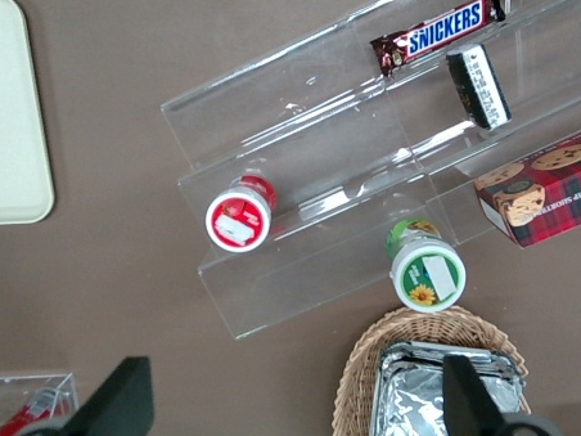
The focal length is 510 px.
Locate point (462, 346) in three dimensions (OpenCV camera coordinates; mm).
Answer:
(200, 150, 591)

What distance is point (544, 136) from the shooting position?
1.739 ft

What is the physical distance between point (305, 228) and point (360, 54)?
0.19 metres

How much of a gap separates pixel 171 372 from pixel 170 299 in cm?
9.7

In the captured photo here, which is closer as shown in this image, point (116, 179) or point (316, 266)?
point (316, 266)

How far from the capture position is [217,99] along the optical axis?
1.806ft

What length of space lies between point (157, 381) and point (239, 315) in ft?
0.80

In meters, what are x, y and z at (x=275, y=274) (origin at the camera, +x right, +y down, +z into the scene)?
(-0.014, 0.054, 0.502)

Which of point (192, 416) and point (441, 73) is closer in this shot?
point (441, 73)

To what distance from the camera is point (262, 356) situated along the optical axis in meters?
0.64

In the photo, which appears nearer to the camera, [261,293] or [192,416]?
[261,293]

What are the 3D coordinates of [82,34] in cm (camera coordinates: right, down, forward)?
(-21.8, -19.5, 55.1)

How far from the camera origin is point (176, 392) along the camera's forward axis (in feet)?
2.18

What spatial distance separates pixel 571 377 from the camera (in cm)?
61.5

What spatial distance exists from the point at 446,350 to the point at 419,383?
5.9 cm

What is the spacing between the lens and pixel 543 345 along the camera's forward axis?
606 millimetres

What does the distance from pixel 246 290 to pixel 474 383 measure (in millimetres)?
396

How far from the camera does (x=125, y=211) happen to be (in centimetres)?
60.4

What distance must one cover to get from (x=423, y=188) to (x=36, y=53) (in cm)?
43.2

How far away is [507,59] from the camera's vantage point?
1.698 feet

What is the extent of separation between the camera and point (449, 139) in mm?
546

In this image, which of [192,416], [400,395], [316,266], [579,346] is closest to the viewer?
[316,266]

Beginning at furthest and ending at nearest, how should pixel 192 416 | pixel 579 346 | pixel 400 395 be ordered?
1. pixel 192 416
2. pixel 579 346
3. pixel 400 395
